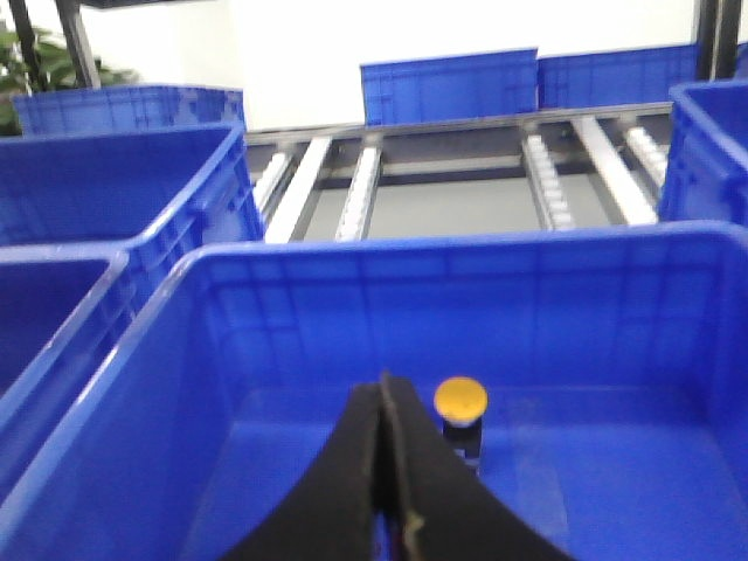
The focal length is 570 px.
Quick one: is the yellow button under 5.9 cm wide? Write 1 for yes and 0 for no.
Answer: 1
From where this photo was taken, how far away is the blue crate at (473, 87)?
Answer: 131 cm
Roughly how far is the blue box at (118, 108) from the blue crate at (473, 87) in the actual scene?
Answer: 89 cm
